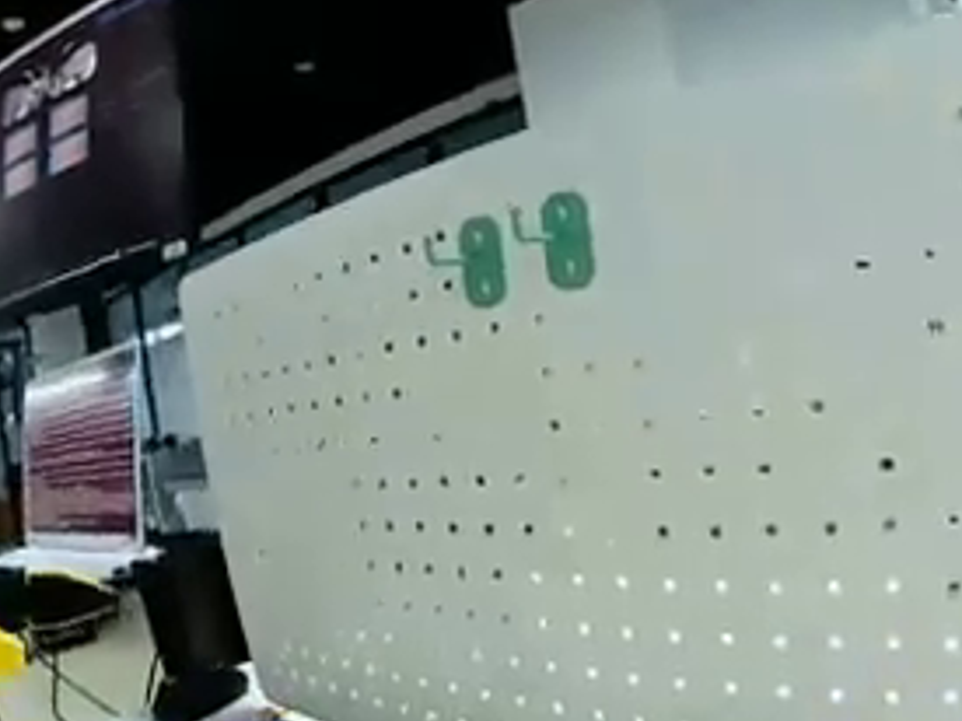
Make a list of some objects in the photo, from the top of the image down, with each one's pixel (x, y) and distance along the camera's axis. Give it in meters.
1. green plastic hook: [564, 222], 0.334 m
2. green plastic hook: [481, 260], 0.365 m

